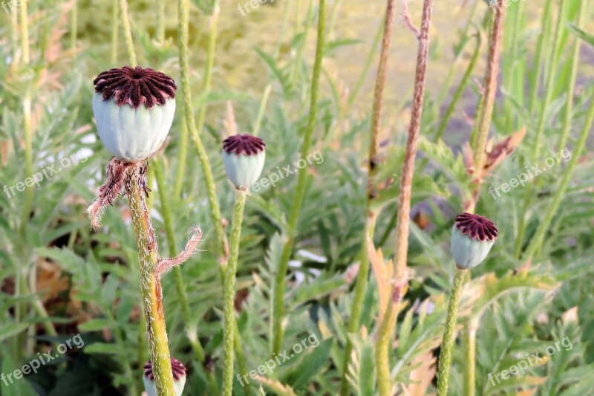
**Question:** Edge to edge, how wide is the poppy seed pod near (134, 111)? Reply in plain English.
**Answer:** I'd estimate 0.025 meters.

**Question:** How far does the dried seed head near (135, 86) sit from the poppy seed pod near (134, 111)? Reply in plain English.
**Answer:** Around 0.008 meters.

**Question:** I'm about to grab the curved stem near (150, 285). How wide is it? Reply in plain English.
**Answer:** 0.006 meters

